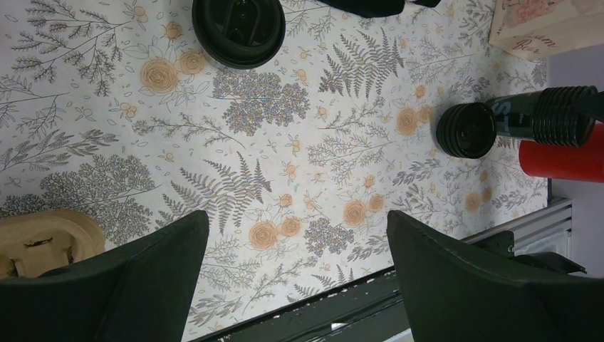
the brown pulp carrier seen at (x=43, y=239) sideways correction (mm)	left by 248
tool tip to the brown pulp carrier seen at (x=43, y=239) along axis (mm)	58
